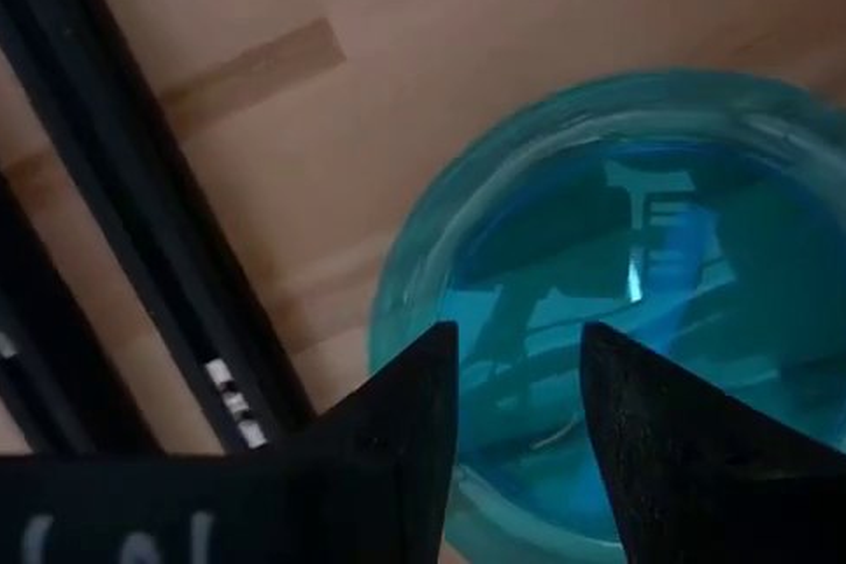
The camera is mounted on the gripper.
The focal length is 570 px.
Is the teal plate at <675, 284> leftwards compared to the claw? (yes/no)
No
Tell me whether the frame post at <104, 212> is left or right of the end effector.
Left
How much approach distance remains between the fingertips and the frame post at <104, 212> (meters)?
~0.045 m
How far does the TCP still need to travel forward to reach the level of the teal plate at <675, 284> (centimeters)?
~5.0 cm
